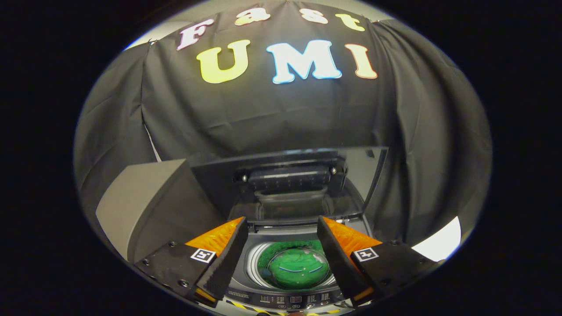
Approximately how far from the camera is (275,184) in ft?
0.754

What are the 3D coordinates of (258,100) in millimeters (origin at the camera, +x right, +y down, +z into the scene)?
(-137, -382, 678)

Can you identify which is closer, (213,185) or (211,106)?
(213,185)

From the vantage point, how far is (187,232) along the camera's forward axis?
20.8 cm

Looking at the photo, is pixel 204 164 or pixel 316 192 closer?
pixel 204 164

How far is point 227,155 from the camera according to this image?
837 millimetres

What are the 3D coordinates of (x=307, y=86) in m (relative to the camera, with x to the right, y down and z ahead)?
(0.113, -0.454, 0.623)

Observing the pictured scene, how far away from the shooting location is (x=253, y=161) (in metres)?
0.227

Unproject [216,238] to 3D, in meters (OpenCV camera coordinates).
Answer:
(-0.056, 0.070, 0.093)

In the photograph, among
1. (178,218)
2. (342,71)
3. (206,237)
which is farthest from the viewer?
(342,71)

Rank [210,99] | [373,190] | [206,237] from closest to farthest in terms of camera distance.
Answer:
[206,237], [373,190], [210,99]

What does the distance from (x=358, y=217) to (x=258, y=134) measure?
0.661 meters

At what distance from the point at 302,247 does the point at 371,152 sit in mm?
345

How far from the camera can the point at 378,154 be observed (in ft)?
0.708

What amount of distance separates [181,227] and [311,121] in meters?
0.743

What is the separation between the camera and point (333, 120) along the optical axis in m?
0.720

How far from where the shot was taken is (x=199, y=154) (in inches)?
32.47

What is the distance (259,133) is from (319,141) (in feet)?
1.108

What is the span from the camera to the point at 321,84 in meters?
0.611

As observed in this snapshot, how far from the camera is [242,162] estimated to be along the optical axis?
22.7cm

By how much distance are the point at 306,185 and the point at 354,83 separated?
752 mm

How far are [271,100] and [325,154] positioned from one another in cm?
59.8

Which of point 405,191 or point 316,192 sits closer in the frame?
point 316,192
